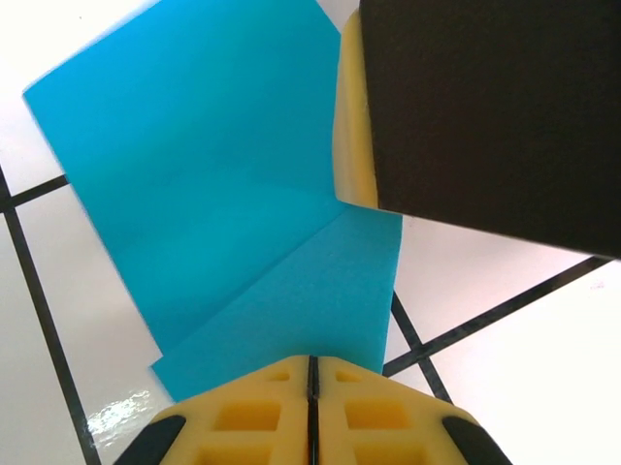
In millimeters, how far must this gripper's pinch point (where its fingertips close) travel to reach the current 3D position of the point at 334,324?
24

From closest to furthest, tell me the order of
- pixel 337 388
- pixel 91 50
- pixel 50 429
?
1. pixel 337 388
2. pixel 50 429
3. pixel 91 50

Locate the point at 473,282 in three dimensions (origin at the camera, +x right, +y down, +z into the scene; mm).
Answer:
(52, 15, 121)

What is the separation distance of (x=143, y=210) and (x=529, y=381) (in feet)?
0.43

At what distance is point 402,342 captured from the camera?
11.7 cm

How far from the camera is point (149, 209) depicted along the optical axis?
125 mm

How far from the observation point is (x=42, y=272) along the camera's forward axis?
121mm

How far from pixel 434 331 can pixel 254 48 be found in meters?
0.11

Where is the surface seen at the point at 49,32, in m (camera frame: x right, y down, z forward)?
(-0.095, -0.074, 0.138)

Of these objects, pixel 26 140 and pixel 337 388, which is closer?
pixel 337 388

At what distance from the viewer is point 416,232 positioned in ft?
0.41

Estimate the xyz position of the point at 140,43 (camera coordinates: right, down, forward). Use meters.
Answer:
(-0.061, -0.069, 0.138)

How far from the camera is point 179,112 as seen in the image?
132 millimetres

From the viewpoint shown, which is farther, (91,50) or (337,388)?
(91,50)

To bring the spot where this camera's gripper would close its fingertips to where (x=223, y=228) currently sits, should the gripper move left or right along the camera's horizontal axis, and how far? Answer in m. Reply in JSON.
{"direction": "left", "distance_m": 0.029}

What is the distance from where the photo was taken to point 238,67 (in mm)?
135

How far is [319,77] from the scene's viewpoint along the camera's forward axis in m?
0.13

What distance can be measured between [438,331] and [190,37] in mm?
132

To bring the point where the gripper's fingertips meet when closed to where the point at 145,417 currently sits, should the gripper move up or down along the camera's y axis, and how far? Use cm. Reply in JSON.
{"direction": "down", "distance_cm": 2.0}

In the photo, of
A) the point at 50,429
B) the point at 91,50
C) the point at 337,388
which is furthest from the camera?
the point at 91,50

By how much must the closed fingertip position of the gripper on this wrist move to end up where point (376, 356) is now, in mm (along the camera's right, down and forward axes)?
(19, 2, 21)

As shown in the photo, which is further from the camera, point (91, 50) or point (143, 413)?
point (91, 50)

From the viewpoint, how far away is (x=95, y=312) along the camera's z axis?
0.12 m

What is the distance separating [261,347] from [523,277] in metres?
0.09

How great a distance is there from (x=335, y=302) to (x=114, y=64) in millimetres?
114

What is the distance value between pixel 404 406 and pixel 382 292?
2.03 inches

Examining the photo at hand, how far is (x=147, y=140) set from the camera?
0.426 feet
